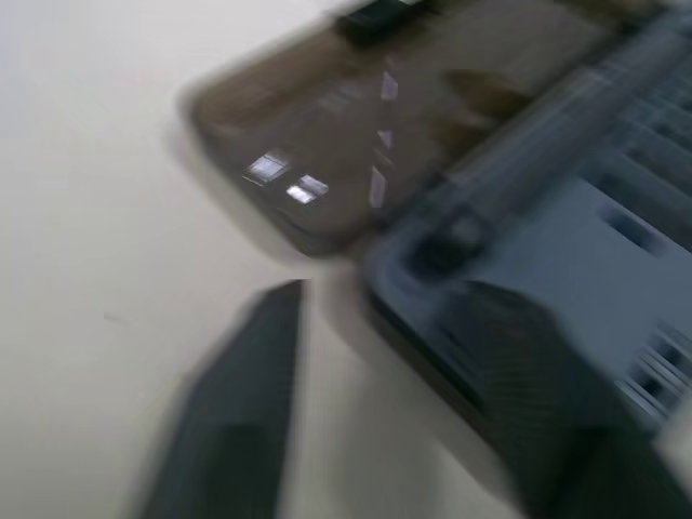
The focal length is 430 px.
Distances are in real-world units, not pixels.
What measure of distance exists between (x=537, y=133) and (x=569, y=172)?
1.7 centimetres

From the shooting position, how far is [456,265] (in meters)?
0.107

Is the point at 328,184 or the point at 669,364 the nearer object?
the point at 669,364

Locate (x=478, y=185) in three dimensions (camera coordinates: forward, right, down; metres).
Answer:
(0.120, 0.038, -0.021)

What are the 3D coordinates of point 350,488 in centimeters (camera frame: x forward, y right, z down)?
(9.8, 0.2, 5.3)

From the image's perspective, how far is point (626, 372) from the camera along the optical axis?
94mm

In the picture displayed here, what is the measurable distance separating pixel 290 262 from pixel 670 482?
0.099 metres

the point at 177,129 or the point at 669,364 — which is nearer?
the point at 669,364

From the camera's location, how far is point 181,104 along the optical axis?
164 mm

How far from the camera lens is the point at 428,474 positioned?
0.101 m

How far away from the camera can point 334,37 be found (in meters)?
0.173

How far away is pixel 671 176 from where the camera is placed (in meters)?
0.127

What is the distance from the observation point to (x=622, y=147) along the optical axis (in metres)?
0.133

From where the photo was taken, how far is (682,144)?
0.438 feet

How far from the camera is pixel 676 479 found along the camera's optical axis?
6.5 cm

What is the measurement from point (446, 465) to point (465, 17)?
0.174 metres

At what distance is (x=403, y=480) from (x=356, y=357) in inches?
1.25

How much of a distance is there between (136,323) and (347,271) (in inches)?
2.42

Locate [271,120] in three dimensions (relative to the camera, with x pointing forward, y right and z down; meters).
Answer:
(0.149, -0.025, -0.049)

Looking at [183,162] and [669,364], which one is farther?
[183,162]

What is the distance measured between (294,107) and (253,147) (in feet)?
0.075
